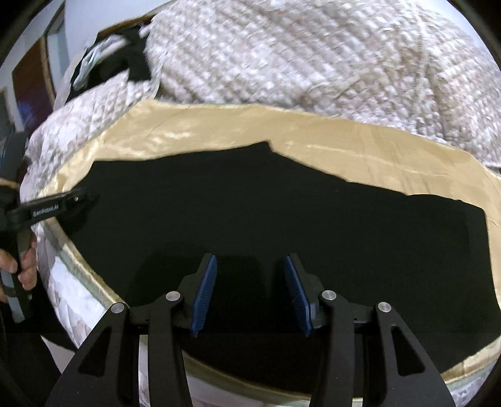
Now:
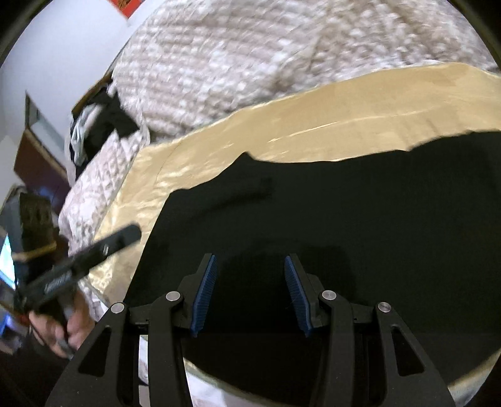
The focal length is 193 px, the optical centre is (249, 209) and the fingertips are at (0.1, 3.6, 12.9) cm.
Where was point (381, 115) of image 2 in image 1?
[388, 163]
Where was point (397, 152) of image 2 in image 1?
[400, 194]
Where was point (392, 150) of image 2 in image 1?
[396, 191]
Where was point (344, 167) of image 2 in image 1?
[355, 189]
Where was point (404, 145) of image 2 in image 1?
[402, 192]
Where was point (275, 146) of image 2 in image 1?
[290, 148]
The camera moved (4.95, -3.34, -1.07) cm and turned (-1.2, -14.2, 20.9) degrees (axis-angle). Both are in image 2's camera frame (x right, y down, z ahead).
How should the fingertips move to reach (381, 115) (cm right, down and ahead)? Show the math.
In image 1: (388, 163)
Lens distortion: large, but it mostly cancels out here
Without the rotation = (388, 163) rotated by (1.2, 14.2, -20.9) degrees = (443, 79)
Parallax in x = 443 - 381 = 62 px
Pixels from centre = 443 - 249 = 194 px
Depth = (focal length * move right - pixels from centre * move ahead) / parallax = (193 * 4.95 - 194 * (-1.07)) / 62 = (955.35 - (-207.58)) / 62 = 1162.93 / 62 = 18.8 cm
Right of the camera: about 17.5 cm
Down from the camera: about -12.5 cm
Offset = (right, down, depth) - fingertips = (17.5, -12.5, 18.8) - (0.1, 3.6, 12.9) = (17.4, -16.1, 5.9) cm
Between the fingers? no
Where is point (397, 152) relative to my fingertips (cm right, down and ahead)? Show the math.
In image 1: (400, 194)
Lens distortion: too large to triangulate
Depth: about 13.1 cm
Right of the camera: about 13.4 cm
Down from the camera: about -5.2 cm
Offset = (right, down, depth) - fingertips = (13.4, -5.2, 13.1) - (0.1, 3.6, 12.9) = (13.3, -8.8, 0.2) cm
Between the fingers? no
